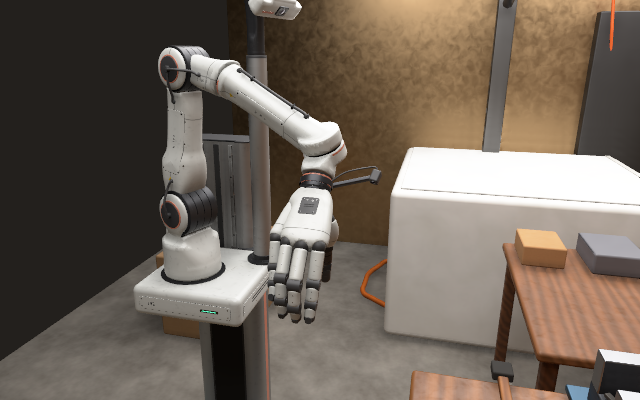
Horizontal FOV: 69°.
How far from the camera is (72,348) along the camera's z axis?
8.570 feet

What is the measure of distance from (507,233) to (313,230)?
185.8 centimetres

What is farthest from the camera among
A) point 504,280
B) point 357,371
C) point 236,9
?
point 236,9

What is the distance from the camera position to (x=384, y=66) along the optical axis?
360.8cm

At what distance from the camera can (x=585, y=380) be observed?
2374mm

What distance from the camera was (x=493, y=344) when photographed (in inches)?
102.11

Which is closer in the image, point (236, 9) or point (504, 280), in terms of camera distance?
point (504, 280)

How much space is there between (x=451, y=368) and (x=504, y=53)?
6.941ft

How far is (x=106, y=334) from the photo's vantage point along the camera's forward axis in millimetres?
2744

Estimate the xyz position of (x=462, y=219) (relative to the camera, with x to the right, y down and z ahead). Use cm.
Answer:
(74.0, 10.1, 243.6)

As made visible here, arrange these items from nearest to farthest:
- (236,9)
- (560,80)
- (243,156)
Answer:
1. (243,156)
2. (560,80)
3. (236,9)

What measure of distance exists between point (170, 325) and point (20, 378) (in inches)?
29.71

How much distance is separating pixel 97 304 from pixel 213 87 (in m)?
2.56

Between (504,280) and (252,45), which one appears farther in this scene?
(504,280)

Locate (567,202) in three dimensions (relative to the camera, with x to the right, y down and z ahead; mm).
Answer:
(1220, 12, 2313)

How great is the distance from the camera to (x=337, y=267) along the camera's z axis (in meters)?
3.62

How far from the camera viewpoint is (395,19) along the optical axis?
3.49 m

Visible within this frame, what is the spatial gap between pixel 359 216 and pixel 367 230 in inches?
5.56

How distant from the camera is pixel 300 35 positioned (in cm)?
369.5

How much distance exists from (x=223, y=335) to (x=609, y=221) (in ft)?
6.21

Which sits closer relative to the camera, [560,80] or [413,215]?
[413,215]

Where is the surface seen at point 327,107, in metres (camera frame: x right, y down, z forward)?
(0.061, -0.751, 3.807)

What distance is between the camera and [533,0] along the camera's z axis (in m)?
3.24
